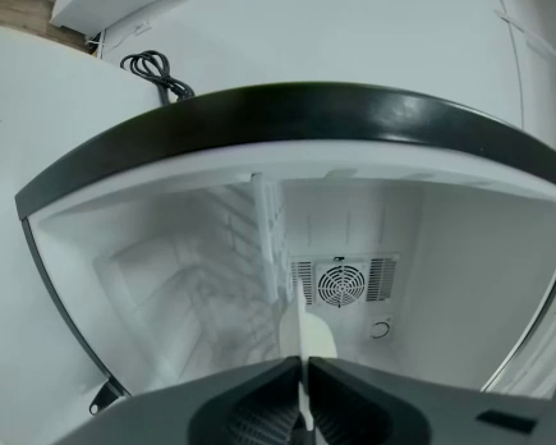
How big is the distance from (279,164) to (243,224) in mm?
231

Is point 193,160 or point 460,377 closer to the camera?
point 193,160

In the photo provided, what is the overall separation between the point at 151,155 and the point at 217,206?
223 millimetres

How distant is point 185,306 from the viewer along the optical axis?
273 mm

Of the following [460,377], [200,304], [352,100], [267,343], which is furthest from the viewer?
[267,343]

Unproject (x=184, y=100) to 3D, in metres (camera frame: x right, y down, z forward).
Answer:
(-0.036, -0.047, 0.068)

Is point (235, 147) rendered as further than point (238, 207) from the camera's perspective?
No

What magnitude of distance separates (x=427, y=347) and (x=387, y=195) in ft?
0.84

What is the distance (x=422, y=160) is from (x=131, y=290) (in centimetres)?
26.5

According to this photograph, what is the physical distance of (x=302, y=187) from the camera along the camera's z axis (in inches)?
10.84

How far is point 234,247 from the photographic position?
12.08 inches

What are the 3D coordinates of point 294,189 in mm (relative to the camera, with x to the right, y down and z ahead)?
(23, -47, 278)

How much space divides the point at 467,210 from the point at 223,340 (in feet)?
1.55

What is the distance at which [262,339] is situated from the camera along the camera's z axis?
0.35 metres

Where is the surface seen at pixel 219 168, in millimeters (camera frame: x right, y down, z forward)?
(-22, -21, 73)

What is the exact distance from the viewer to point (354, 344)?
1.098ft

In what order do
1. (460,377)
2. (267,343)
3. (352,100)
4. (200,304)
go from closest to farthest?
(352,100) < (460,377) < (200,304) < (267,343)

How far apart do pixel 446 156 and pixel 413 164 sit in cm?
1.7

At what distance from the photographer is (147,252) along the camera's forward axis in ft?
0.71

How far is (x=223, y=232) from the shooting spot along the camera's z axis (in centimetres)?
30.2

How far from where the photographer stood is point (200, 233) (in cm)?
30.2

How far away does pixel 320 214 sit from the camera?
283 millimetres

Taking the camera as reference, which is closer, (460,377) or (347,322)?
(460,377)
